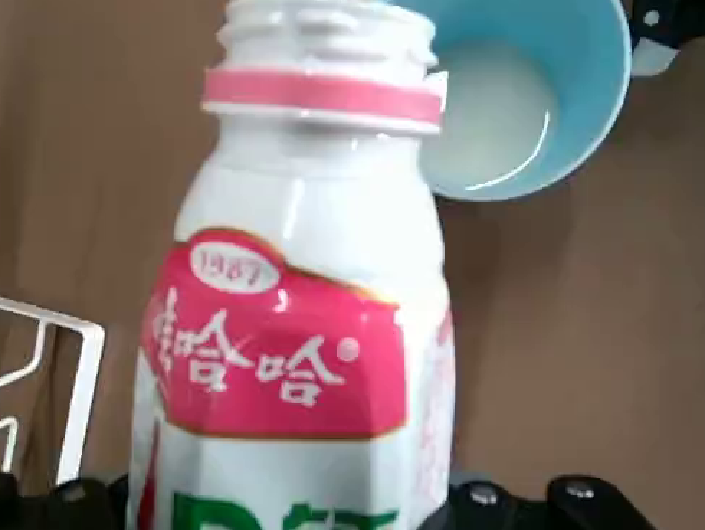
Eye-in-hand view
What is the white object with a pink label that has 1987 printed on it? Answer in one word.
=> Bottle
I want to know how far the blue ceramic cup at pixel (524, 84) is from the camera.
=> 8.3 in
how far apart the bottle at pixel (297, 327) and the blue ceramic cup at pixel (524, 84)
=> 6.7 in
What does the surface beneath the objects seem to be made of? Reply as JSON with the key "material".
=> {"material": "wood"}
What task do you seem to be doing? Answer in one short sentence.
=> I seem to be pouring a drink from a bottle into a blue cup.
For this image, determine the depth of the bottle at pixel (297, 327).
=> 3.0 in
